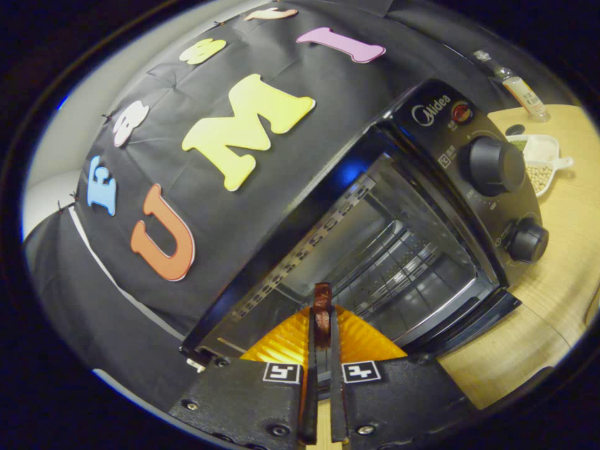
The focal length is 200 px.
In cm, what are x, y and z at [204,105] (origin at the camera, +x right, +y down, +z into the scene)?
(-33.3, -44.5, 48.6)

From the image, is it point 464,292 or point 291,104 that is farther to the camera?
point 291,104

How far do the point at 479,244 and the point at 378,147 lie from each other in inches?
3.79

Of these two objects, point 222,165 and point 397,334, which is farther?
point 222,165

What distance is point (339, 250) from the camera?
0.338 meters

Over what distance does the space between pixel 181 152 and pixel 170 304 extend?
0.626 meters

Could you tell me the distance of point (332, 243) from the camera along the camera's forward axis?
1.109 ft

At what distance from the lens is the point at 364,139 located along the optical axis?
0.278 ft

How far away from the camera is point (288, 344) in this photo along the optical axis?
0.085 meters

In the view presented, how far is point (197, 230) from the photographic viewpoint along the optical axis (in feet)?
1.780

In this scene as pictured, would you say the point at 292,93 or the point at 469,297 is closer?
the point at 469,297

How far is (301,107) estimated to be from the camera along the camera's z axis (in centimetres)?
45.1

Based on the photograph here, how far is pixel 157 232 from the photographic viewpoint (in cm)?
55.8

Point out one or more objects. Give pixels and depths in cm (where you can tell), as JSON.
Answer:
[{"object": "wire rack", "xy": [400, 269]}, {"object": "orange ribbed tray", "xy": [355, 340], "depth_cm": 8.6}, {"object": "wooden table", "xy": [575, 262]}, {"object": "bottle", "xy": [519, 87]}, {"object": "white dish", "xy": [540, 160]}, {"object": "toaster oven", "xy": [418, 237]}]

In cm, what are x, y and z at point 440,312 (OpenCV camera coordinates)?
(12.1, 8.9, 12.8)

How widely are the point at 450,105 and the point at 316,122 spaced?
1.491ft

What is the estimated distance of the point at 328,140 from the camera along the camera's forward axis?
1.502ft

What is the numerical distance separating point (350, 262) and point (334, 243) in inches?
1.86
